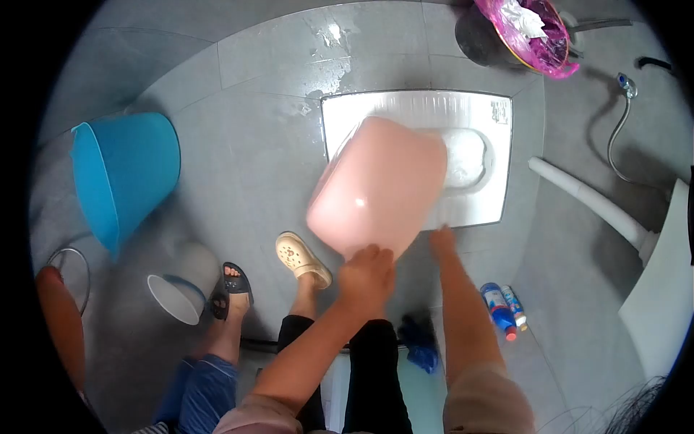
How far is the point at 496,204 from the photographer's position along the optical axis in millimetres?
673

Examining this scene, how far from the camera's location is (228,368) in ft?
1.609

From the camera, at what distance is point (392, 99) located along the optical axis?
1.731 feet

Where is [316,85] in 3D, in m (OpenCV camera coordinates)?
(-0.139, -0.342, 0.500)

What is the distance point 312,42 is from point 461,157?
1.923ft

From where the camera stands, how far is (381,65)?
47.7 centimetres

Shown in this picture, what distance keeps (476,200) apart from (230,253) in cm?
90.8

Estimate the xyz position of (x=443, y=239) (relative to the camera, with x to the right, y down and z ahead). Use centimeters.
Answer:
(15.7, 5.0, 45.3)

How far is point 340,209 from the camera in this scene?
0.316 meters

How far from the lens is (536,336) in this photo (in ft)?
1.905

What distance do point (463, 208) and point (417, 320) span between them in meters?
0.511

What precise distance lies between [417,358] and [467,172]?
0.751 m

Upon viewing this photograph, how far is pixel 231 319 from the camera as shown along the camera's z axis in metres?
0.659

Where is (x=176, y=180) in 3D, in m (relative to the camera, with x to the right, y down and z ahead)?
(-0.685, -0.125, 0.557)

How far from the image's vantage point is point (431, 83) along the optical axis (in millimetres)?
502

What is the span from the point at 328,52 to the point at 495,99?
49.4cm

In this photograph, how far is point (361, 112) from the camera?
0.543 metres

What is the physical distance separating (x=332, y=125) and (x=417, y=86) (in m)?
0.252
